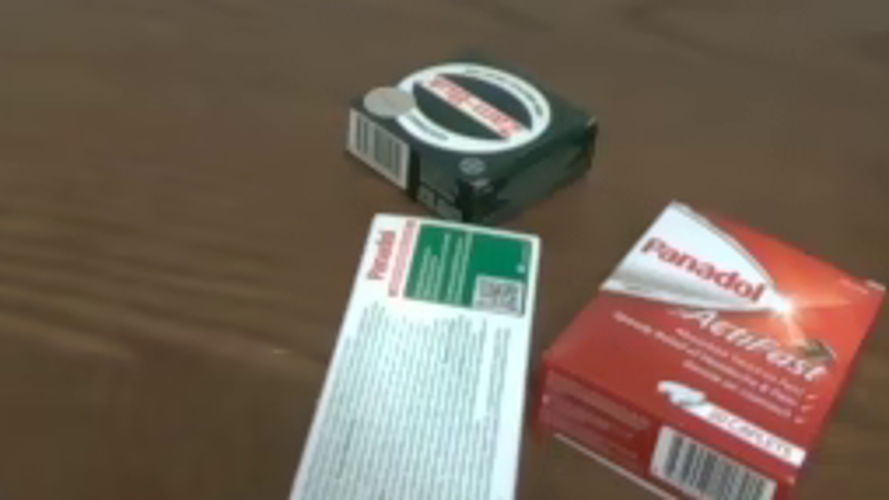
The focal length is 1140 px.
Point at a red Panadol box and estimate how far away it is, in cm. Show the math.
Position in the image: (701, 358)
Opposite edges: (586, 308), (824, 419)
Apparent span = √((824 - 586)² + (419 - 308)²) = 263 px
True span ≈ 6.8 cm
Depth = focal length × true span / apparent span = 1140 × 6.8 / 263 = 29.5 cm
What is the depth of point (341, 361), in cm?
29.1
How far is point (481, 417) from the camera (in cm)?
28.1
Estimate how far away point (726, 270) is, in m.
0.333
